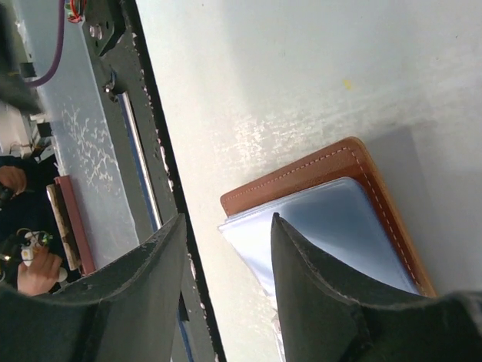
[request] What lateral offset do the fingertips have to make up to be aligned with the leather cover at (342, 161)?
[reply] right by 43 millimeters
